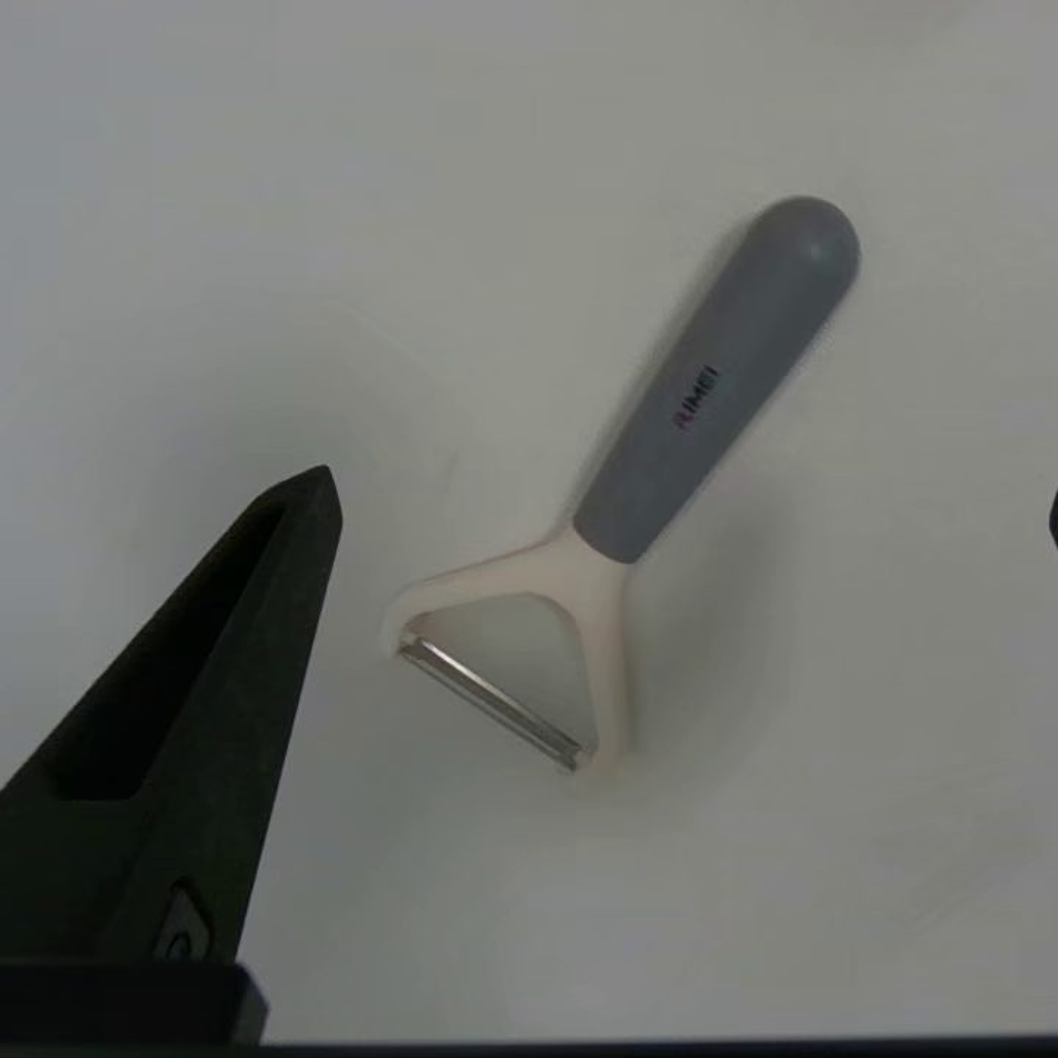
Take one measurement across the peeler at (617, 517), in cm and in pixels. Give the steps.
Actual span ≈ 14.1 cm
Opposite edges: (484, 713), (829, 205)
Span in the image = √((829 − 484)² + (713 − 205)²) = 614 px
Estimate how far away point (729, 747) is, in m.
0.23
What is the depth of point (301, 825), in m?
0.26
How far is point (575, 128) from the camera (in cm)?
20.2
